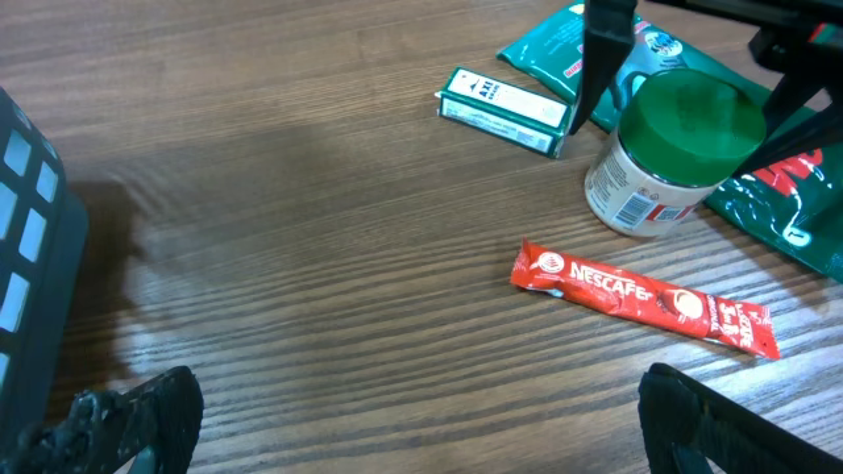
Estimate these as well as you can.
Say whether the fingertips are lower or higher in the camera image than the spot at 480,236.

lower

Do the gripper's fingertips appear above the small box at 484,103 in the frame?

no

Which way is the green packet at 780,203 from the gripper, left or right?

right

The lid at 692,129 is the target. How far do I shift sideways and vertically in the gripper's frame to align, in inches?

5 inches right, 1 inch up

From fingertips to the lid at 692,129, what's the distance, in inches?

8 inches

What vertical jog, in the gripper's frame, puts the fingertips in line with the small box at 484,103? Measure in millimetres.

25 millimetres up

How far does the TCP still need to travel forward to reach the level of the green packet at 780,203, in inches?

8 inches

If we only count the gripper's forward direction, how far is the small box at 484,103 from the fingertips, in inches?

10 inches

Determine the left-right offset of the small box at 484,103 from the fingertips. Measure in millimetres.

43 millimetres right

